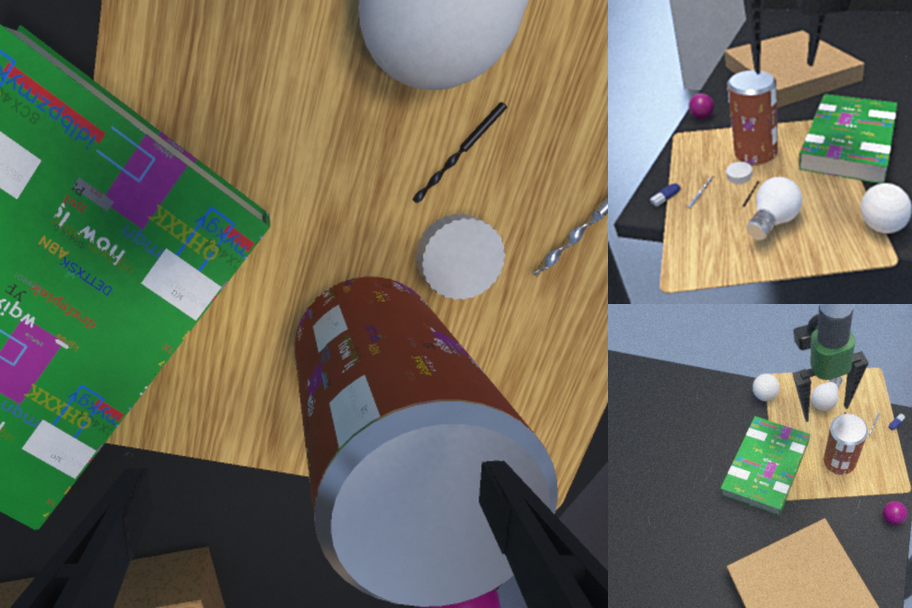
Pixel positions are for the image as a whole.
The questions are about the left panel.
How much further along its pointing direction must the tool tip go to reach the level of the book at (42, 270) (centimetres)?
That'd be 10.7 cm.
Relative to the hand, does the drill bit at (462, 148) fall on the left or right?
Should be right.
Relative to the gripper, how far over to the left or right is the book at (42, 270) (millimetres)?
Maybe 102 mm to the left.
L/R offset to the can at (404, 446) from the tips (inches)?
That's 0.9 in to the right.
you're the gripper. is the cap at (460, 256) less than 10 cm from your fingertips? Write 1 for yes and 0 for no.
0
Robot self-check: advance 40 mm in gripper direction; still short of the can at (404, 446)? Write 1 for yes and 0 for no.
0
